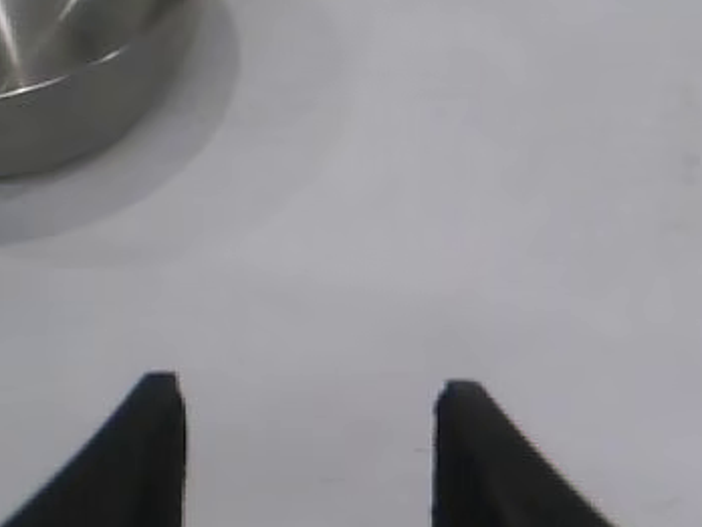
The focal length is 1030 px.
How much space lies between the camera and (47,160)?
0.409 meters

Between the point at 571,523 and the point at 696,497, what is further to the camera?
the point at 696,497

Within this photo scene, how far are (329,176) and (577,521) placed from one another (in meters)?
0.346

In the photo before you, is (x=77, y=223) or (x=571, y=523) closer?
(x=571, y=523)

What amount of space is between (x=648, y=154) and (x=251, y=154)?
16.8 centimetres

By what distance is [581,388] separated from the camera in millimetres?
374

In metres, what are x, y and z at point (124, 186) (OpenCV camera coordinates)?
(-0.095, -0.032, 0.429)

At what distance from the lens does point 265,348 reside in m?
0.383

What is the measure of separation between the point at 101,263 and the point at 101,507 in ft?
1.069

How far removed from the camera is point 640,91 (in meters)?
0.463

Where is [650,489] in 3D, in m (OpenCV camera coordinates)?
(0.098, 0.074, 0.353)

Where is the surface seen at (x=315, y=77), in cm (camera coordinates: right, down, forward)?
(-1.6, -8.5, 46.8)

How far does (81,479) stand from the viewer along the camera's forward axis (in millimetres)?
94

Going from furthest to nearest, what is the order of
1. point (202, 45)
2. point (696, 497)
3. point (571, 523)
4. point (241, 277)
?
point (202, 45), point (241, 277), point (696, 497), point (571, 523)

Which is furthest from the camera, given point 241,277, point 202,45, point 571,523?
point 202,45

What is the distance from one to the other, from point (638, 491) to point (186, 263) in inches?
7.22

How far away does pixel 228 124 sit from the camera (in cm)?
45.1

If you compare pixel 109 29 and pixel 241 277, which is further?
pixel 109 29

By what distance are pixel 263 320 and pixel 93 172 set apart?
0.106m

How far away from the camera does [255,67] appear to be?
47.2cm

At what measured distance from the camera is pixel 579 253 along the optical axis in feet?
1.344

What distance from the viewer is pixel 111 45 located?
0.477 m

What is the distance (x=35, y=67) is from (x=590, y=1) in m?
0.266
